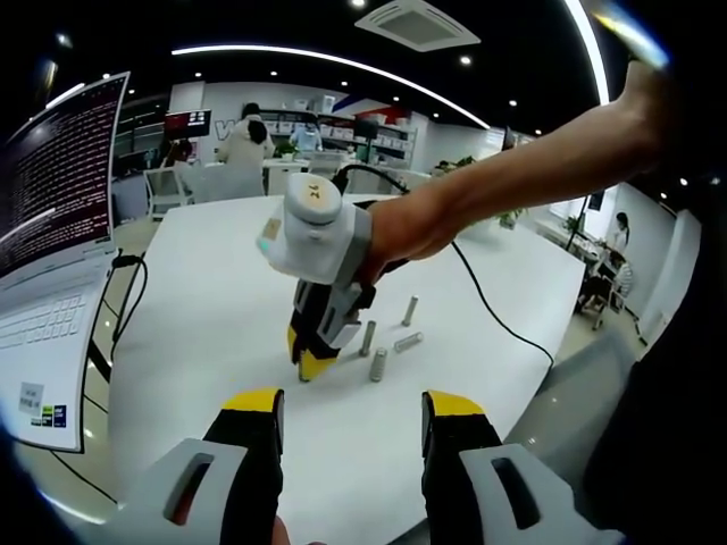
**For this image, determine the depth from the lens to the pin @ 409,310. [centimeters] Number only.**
38.2

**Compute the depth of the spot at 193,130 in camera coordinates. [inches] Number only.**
81.1

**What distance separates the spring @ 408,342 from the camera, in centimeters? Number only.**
35.7

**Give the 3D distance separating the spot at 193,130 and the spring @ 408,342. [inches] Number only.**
135.5

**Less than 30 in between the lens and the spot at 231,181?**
no

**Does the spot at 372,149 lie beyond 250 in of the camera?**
no

